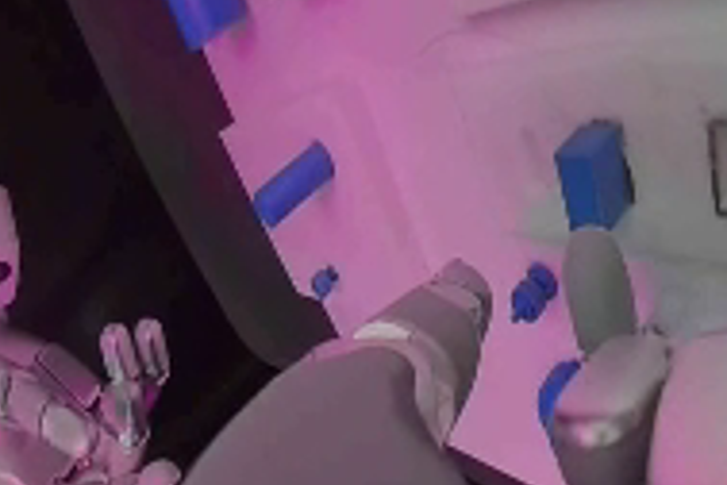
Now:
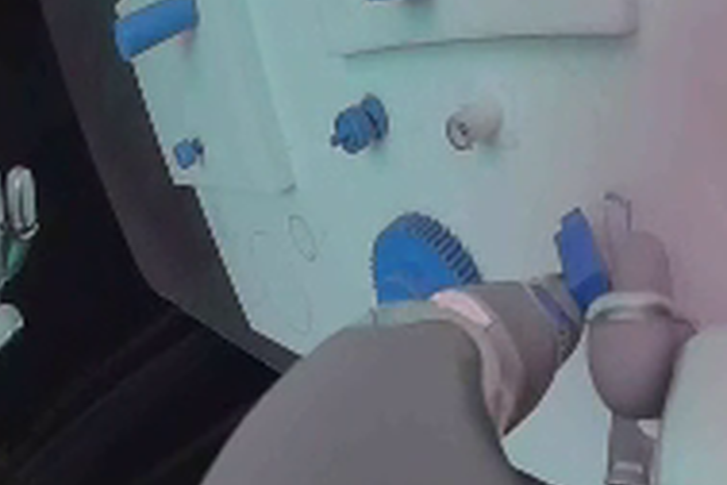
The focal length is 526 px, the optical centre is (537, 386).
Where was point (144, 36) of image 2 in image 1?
[282, 203]
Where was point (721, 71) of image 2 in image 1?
out of view
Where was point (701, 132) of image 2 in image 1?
out of view
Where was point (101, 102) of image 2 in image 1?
[195, 198]
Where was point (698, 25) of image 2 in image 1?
out of view
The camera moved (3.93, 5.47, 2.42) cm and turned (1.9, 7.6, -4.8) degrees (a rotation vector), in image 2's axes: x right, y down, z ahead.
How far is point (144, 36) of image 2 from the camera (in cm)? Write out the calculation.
In image 1: (282, 203)
Lens distortion: too large to triangulate
Depth by eye ≈ 16.8 cm
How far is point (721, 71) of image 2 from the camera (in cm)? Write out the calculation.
In image 1: out of view, so can't triangulate
Depth by eye ≈ 11.0 cm
